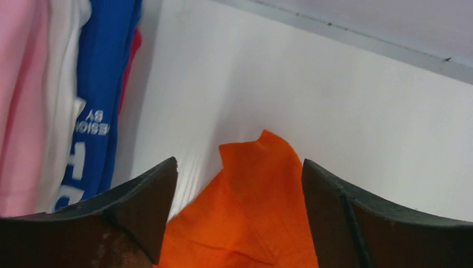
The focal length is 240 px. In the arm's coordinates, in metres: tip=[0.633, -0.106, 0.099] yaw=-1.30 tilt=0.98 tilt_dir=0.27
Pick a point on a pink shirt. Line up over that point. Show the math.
Pink shirt: pixel (23, 13)
Where the gripper would land: (238, 162)
Error right in the image ≈ -0.126 m
Error up in the image ≈ 0.086 m
Image right, in the arm's axes = (cos(yaw), sin(yaw)) = (cos(-1.30), sin(-1.30)) = (0.267, -0.964)
Image up, in the arm's axes = (-sin(yaw), cos(yaw)) = (0.964, 0.267)
Move = error right × image right + error up × image up = -0.126 × (0.267, -0.964) + 0.086 × (0.964, 0.267) = (0.049, 0.144) m
New position = tip + move = (0.633, -0.106) + (0.049, 0.144) = (0.682, 0.038) m
Length of the move = √(0.049² + 0.144²) = 0.152 m
Lined up to begin with (within 0.02 m)? 0.152 ≥ 0.02, so no
